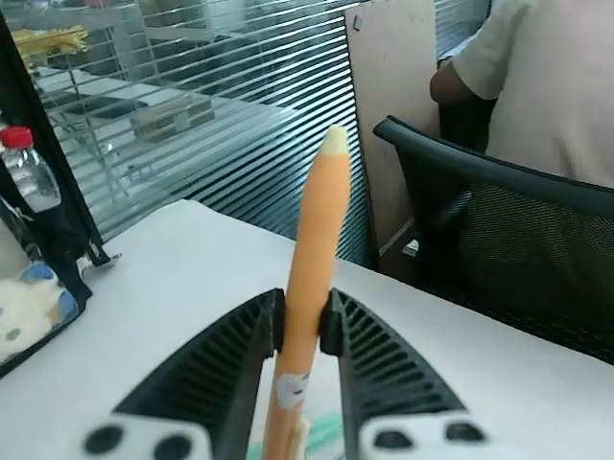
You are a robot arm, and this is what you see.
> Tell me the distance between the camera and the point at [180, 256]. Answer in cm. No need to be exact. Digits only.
63
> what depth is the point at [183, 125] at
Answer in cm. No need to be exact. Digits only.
72
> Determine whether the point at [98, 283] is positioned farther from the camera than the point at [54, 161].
Yes
